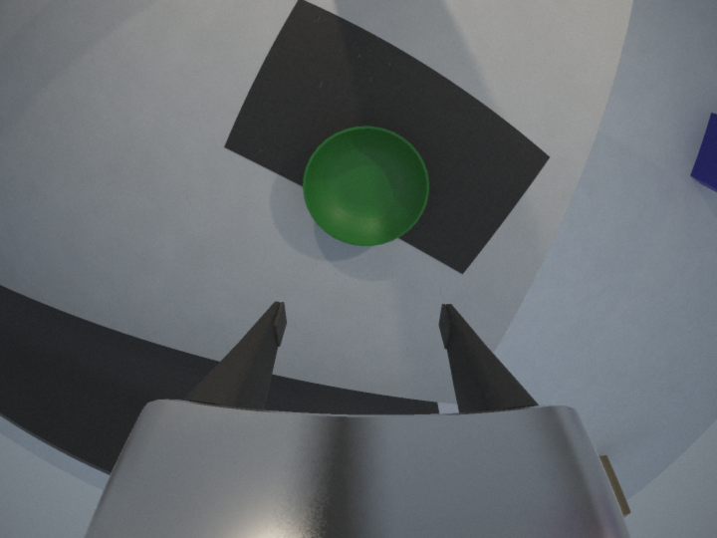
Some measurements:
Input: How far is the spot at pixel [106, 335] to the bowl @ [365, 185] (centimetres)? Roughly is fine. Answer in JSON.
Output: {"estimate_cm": 74}
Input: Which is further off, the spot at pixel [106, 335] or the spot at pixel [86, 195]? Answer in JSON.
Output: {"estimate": "spot at pixel [106, 335]"}
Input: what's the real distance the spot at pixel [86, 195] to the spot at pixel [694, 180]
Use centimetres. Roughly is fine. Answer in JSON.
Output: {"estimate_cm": 220}
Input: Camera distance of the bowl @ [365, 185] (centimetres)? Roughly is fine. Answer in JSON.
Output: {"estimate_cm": 45}
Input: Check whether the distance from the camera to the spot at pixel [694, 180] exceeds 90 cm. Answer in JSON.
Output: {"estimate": true}
